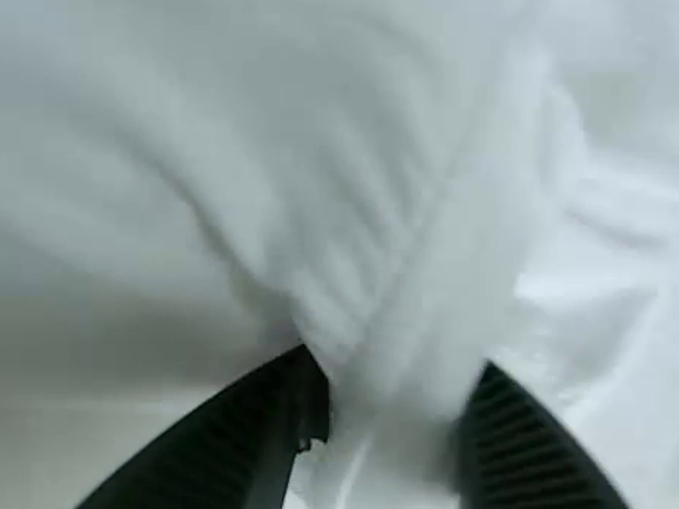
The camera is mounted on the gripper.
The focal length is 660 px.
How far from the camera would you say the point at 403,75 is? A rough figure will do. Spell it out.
Thirteen centimetres.
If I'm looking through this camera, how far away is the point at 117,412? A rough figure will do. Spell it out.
Fourteen centimetres.
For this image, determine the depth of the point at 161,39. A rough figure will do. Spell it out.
Thirteen centimetres.
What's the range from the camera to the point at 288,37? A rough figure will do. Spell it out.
Thirteen centimetres.
